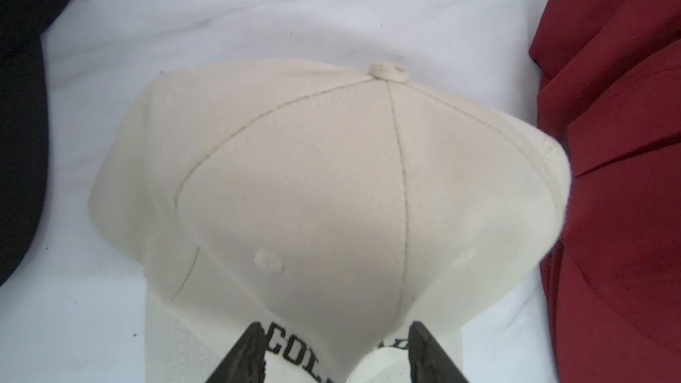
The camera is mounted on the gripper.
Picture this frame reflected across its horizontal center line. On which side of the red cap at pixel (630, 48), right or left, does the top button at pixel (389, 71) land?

left

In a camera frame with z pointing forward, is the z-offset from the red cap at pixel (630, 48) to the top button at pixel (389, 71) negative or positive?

negative

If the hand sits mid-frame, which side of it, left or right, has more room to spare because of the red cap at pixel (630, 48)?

left

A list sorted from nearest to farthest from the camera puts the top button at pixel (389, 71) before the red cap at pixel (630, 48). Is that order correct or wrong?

correct

